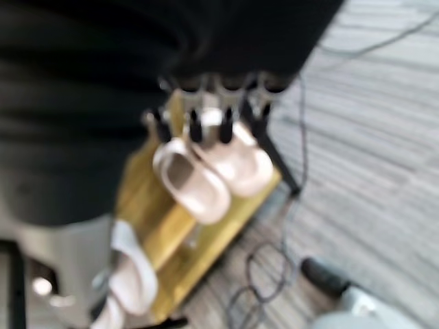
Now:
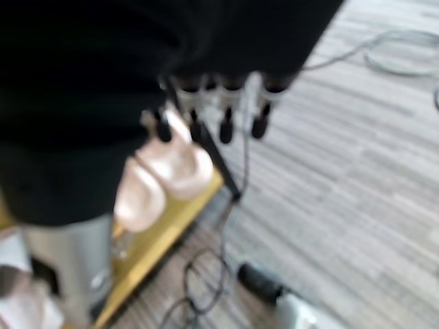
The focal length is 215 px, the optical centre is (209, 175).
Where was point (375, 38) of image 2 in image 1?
out of view
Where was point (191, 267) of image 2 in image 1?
[253, 259]
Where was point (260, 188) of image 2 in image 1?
[322, 182]
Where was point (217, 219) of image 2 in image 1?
[276, 214]
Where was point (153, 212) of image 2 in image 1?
[219, 208]
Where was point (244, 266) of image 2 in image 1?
[307, 261]
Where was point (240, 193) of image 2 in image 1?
[299, 188]
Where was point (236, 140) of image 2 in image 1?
[293, 134]
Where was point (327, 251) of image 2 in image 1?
[403, 249]
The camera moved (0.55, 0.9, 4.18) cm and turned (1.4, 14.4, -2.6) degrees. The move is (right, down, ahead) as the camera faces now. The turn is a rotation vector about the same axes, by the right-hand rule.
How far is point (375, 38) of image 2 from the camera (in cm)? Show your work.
Same point in image 1: out of view, so can't triangulate
Depth by eye ≈ 80.3 cm
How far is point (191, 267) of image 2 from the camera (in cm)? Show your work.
Same point in image 1: (253, 259)
Lens distortion: small
With the camera's turn undone = (253, 259) rotated by (-1.4, -14.4, 2.6) degrees = (195, 264)
Shift in x = 195 - 191 = 4 px, too small to triangulate
Depth by eye ≈ 62.3 cm
